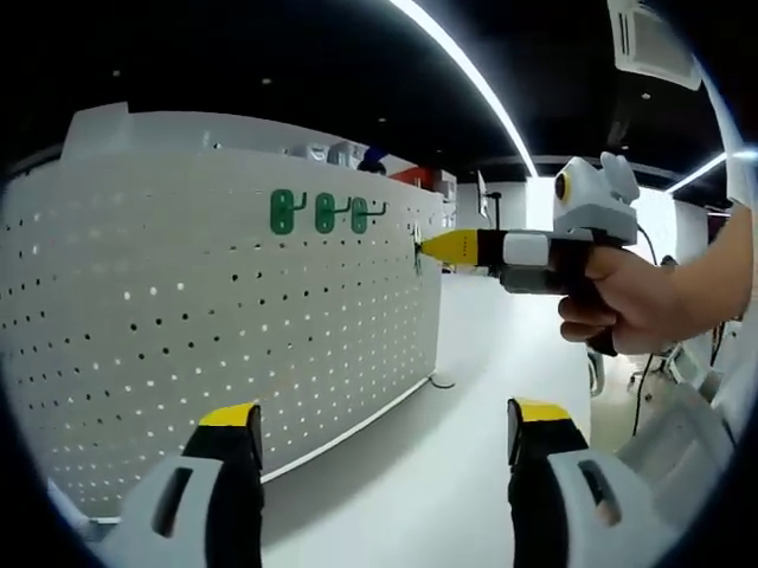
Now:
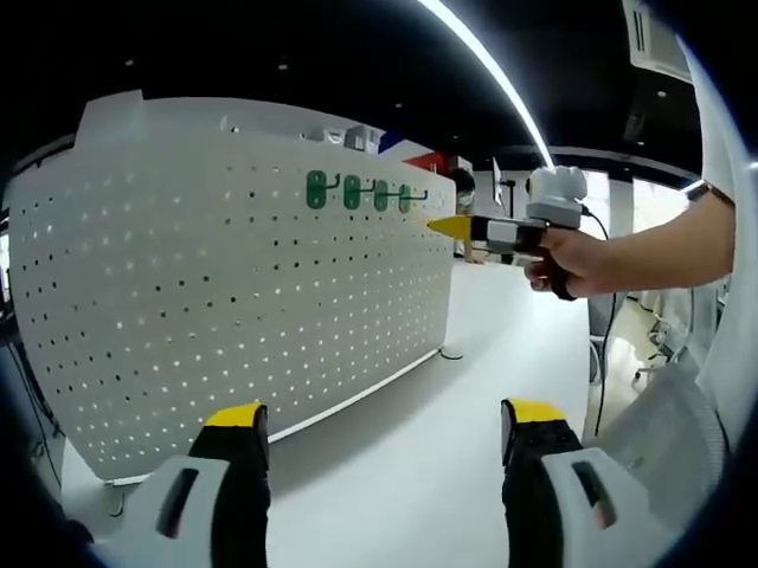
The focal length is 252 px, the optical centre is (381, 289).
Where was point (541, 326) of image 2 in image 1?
[536, 343]
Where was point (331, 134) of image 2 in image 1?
[314, 150]
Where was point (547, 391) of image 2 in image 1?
hidden
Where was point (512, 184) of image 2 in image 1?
[497, 195]
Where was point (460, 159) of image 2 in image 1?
[443, 172]
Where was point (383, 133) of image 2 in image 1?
[367, 148]
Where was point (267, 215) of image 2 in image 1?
[223, 245]
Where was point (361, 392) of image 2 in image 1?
[346, 431]
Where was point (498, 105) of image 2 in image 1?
[481, 117]
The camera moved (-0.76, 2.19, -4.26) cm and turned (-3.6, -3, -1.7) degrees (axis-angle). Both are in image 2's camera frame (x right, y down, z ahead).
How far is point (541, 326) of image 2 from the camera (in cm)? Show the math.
Match in image 1: (536, 343)
Lens distortion: too large to triangulate
Depth ~ 67.2 cm
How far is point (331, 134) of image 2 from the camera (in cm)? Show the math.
Match in image 1: (314, 150)
Lens distortion: too large to triangulate
Depth ~ 233.1 cm
